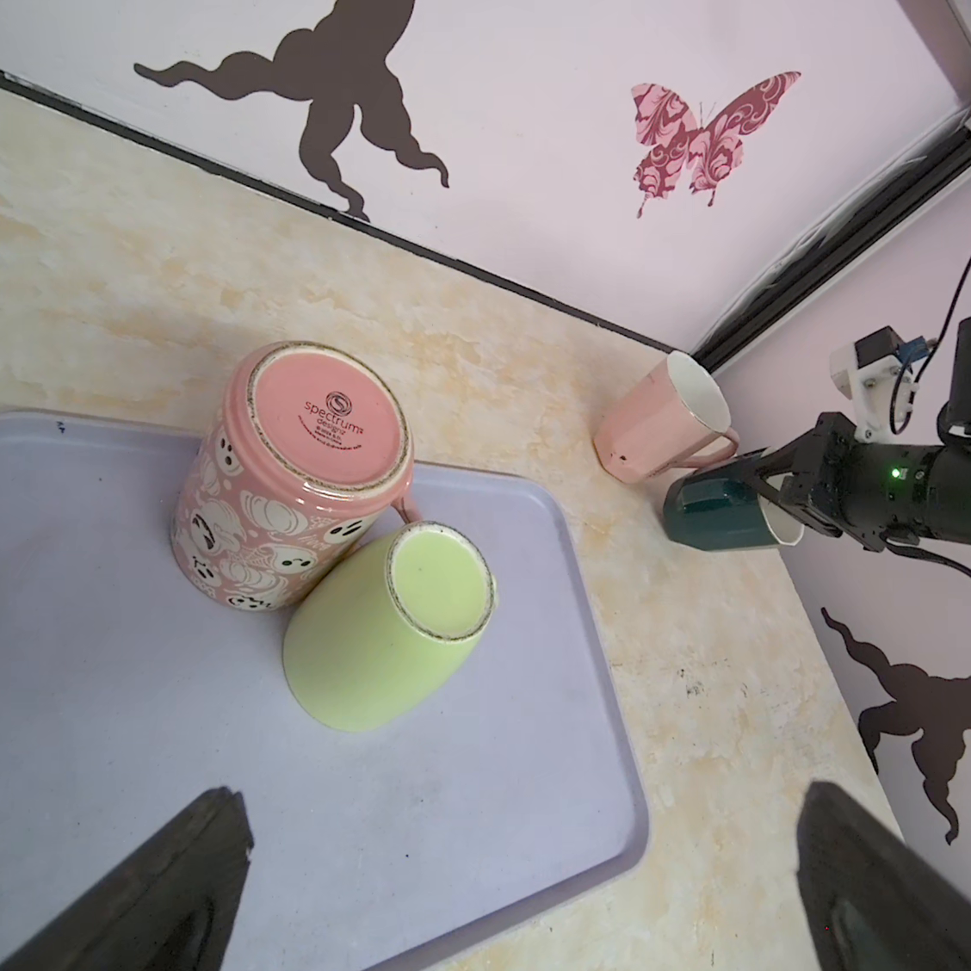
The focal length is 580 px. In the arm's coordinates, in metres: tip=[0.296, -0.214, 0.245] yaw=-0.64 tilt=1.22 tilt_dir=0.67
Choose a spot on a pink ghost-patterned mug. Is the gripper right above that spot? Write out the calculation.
Pink ghost-patterned mug: pixel (303, 467)
Spot straight below the gripper: (201, 920)
Error right in the picture ≈ -0.029 m, ignoring height (the point only appears right of the landing spot because of the viewpoint)
Error up in the picture ≈ 0.136 m
Picture right, in the arm's axes = (cos(yaw), sin(yaw)) = (cos(-0.64), sin(-0.64)) = (0.802, -0.597)
Picture up, in the arm's axes = (-sin(yaw), cos(yaw)) = (0.597, 0.802)
Move = error right × picture right + error up × picture up = -0.029 × (0.802, -0.597) + 0.136 × (0.597, 0.802) = (0.058, 0.126) m
Goal = tip + move = (0.296, -0.214) + (0.058, 0.126) = (0.354, -0.088) m
Length of the move = √(0.058² + 0.126²) = 0.139 m
Lined up (within 0.02 m)? 0.139 ≥ 0.02, so no
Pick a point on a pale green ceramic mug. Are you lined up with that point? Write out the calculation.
Pale green ceramic mug: pixel (389, 621)
Spot straight below the gripper: (201, 920)
Error right in the picture ≈ 0.026 m
Error up in the picture ≈ 0.096 m
Picture right, in the arm's axes = (cos(yaw), sin(yaw)) = (cos(-0.64), sin(-0.64)) = (0.802, -0.597)
Picture up, in the arm's axes = (-sin(yaw), cos(yaw)) = (0.597, 0.802)
Move = error right × picture right + error up × picture up = 0.026 × (0.802, -0.597) + 0.096 × (0.597, 0.802) = (0.078, 0.061) m
Goal = tip + move = (0.296, -0.214) + (0.078, 0.061) = (0.374, -0.153) m
Length of the move = √(0.078² + 0.061²) = 0.099 m
Lined up (within 0.02 m)? 0.099 ≥ 0.02, so no
